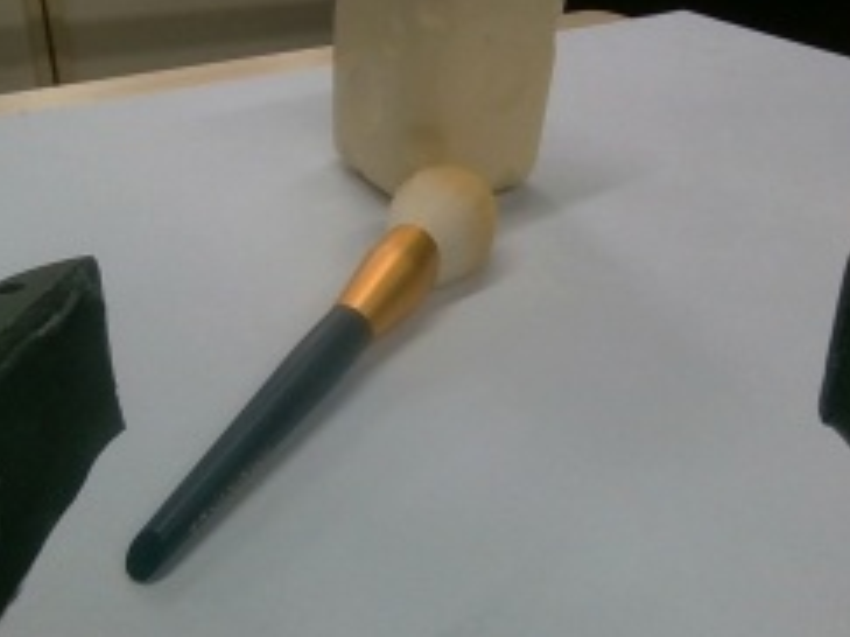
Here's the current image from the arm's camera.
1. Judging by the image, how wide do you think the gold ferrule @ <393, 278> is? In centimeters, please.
roughly 2.3cm
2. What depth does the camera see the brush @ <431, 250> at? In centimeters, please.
roughly 27.2cm
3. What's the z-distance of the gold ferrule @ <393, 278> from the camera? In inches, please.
roughly 10.1in
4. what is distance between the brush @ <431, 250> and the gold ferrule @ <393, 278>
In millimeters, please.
roughly 23mm
